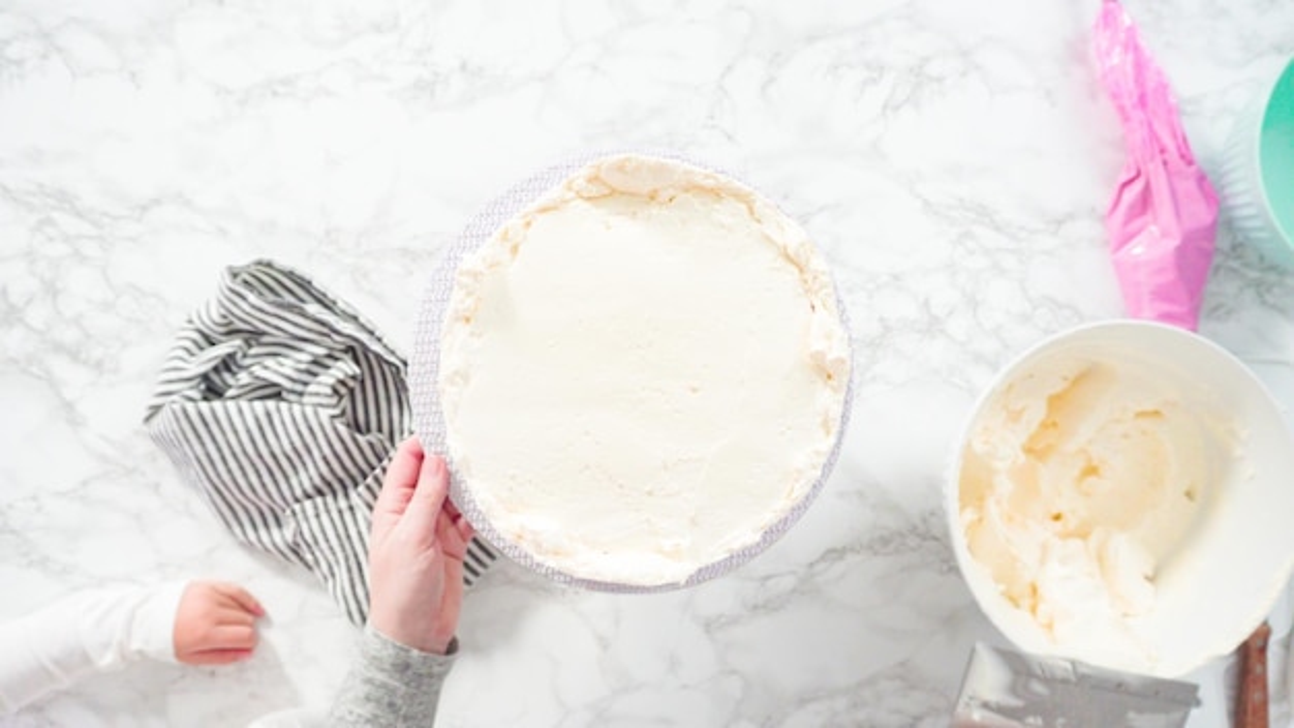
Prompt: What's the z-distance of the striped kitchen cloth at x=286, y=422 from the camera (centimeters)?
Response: That's 106.3cm.

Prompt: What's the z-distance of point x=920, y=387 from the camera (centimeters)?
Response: That's 111.2cm.

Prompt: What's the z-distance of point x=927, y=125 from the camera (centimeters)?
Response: That's 112.3cm.

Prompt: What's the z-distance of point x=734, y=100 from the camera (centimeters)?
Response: That's 112.1cm.

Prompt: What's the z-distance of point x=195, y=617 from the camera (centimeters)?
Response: That's 107.1cm.

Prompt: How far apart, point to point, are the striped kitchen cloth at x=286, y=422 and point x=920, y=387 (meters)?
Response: 0.451m

